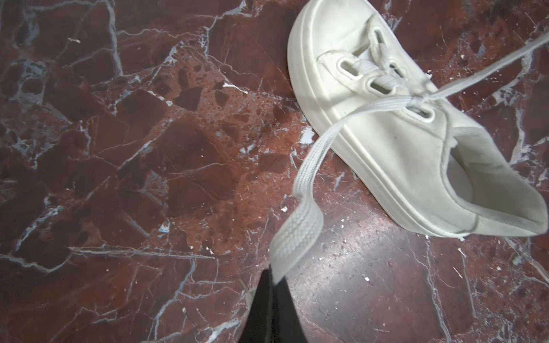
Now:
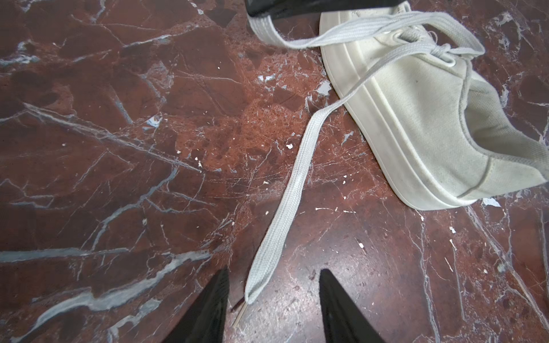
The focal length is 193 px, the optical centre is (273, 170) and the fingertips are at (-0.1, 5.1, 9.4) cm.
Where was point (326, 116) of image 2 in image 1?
[314, 168]
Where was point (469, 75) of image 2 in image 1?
[450, 134]
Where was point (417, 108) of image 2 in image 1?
[400, 164]
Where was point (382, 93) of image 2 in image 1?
[363, 148]
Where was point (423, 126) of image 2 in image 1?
[408, 182]
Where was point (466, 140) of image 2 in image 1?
[451, 199]
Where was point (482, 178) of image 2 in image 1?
[474, 228]
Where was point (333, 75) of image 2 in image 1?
[313, 123]
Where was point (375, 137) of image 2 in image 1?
[366, 179]
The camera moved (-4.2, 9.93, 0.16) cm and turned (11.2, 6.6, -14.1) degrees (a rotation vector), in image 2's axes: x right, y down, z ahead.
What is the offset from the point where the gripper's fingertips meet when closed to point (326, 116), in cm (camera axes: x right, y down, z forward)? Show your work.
In image 1: (314, 168)
Lens distortion: small
Without the rotation = (314, 168) rotated by (-11.2, -6.6, 14.1) degrees = (287, 213)
Parallax in y = 213 − 116 = 97 px
Pixels from centre = 213 − 170 = 43 px
Depth = (focal length × move down − pixels from centre × move ahead) / parallax = (193 × 9.93 − 43 × 0.16) / 97 = (1916.49 − 6.88) / 97 = 1909.61 / 97 = 19.7 cm
Right of the camera ≈ 5.4 cm
Down from the camera ≈ -5.2 cm
Offset = (right, down, depth) − fingertips = (5.4, -5.2, 19.7) − (-0.1, 5.1, 9.4) = (5.5, -10.3, 10.3) cm
Is that point where the fingertips would close? no
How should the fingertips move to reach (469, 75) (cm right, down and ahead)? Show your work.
In image 1: (450, 134)
Lens distortion: small
Without the rotation = (450, 134) rotated by (-11.2, -6.6, 14.1) degrees = (412, 211)
Parallax in y = 211 − 75 = 136 px
Pixels from centre = 211 − 170 = 41 px
Depth = (focal length × move down − pixels from centre × move ahead) / parallax = (193 × 9.93 − 41 × 0.16) / 136 = (1916.49 − 6.56) / 136 = 1909.93 / 136 = 14.0 cm
Right of the camera ≈ 14.3 cm
Down from the camera ≈ -6.5 cm
Offset = (right, down, depth) − fingertips = (14.3, -6.5, 14.0) − (-0.1, 5.1, 9.4) = (14.4, -11.6, 4.6) cm
Is that point where the fingertips would close? no
